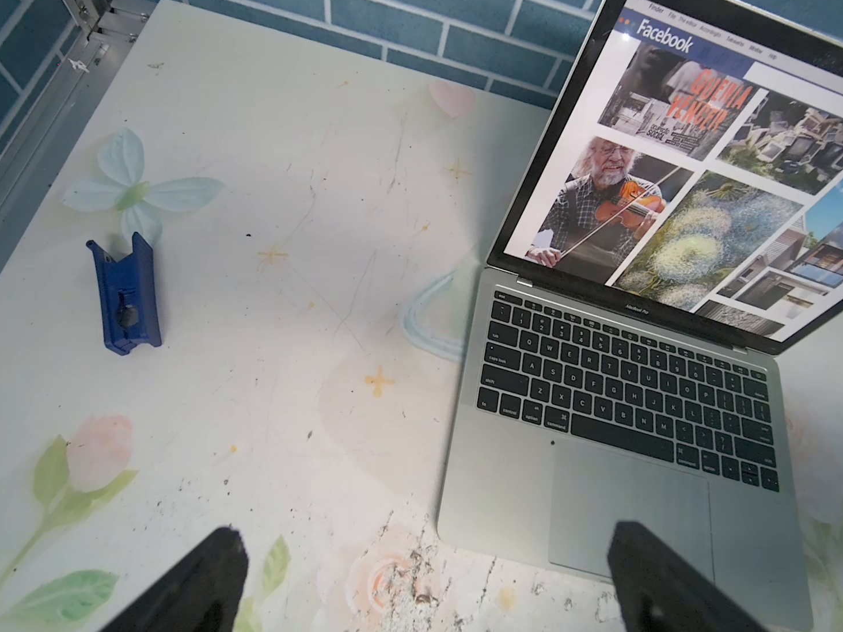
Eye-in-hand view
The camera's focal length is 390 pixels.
1. I need the approach-axis distance from the fingertips to the blue clip.
191mm
2. how far ahead of the gripper tips is the trackpad along its axis
149mm
3. For the next grasp on the trackpad, shift left or shift right?
Right
